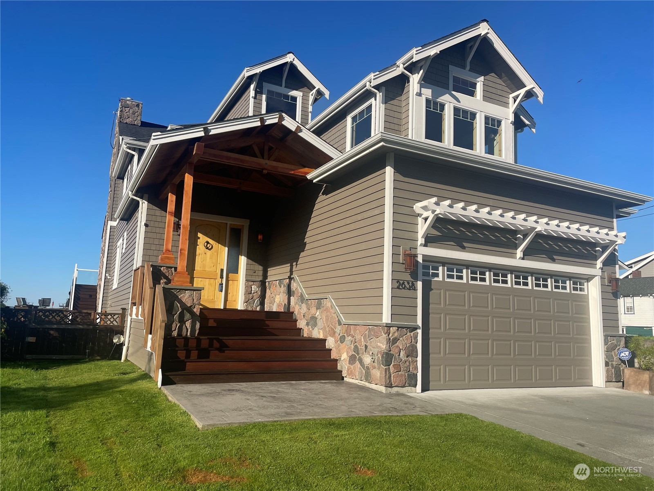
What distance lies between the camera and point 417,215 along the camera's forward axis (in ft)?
25.7

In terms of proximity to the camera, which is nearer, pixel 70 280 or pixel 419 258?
pixel 419 258

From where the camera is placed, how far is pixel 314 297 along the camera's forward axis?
9.45 m

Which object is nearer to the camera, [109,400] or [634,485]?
[634,485]

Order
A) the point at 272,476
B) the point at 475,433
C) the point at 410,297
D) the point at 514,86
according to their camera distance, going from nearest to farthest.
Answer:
1. the point at 272,476
2. the point at 475,433
3. the point at 410,297
4. the point at 514,86

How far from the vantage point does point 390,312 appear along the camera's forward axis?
7.27 metres

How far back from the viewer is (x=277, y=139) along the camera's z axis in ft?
30.3

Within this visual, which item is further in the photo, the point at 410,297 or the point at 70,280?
the point at 70,280

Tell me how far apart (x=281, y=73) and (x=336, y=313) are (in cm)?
774

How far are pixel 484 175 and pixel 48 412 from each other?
773cm

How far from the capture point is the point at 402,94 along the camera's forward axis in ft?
32.8

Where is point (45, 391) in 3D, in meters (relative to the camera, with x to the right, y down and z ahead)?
(-3.88, 2.02, 6.40)

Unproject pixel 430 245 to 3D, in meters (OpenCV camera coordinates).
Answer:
(1.77, 0.00, 7.90)

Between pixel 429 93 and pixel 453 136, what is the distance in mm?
1099

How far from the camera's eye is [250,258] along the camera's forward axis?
1152 cm

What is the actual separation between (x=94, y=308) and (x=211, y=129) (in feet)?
64.2

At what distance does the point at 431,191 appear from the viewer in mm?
8086

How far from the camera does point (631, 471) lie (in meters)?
4.06

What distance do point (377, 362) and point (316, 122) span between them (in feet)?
24.2

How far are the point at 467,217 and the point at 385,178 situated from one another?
1651 millimetres

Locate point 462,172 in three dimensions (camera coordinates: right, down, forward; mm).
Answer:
(2478, -1346, 8492)

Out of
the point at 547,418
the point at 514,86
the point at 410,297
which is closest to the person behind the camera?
the point at 547,418

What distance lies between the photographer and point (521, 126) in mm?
11883
